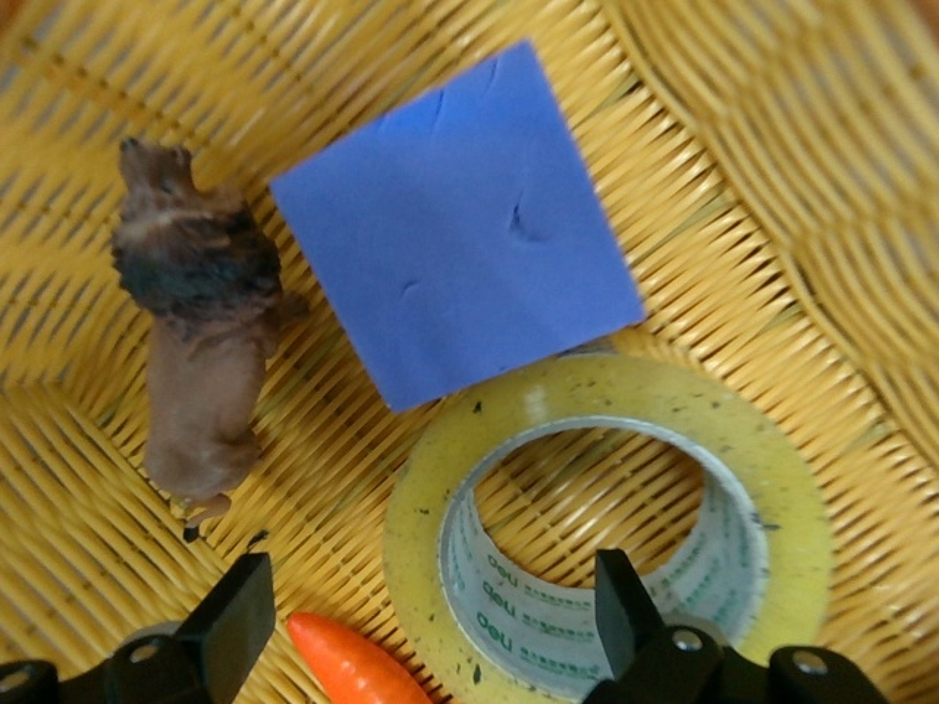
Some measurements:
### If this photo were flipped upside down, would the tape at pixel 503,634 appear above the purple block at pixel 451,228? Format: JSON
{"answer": "yes"}

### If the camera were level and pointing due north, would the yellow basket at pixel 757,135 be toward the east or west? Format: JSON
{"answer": "east"}

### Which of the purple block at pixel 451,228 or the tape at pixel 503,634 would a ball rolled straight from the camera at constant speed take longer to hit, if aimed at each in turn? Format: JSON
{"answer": "the tape"}

